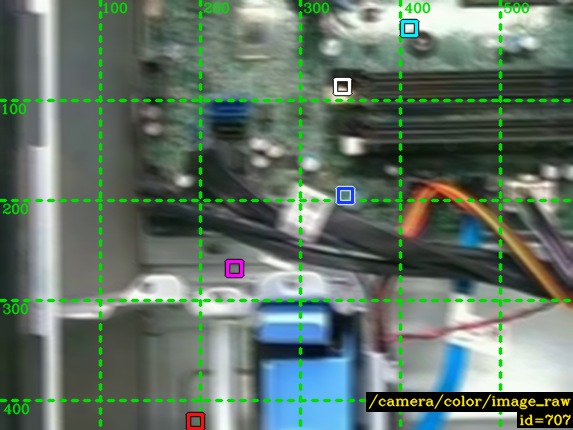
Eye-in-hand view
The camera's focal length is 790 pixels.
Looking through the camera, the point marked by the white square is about 320 mm away.
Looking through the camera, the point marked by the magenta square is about 350 mm away.
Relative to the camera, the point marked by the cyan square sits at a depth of 336 mm.
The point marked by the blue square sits 333 mm from the camera.
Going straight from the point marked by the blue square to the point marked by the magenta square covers 60 mm.
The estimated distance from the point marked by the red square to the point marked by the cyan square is 197 mm.
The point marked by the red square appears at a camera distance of 355 mm.
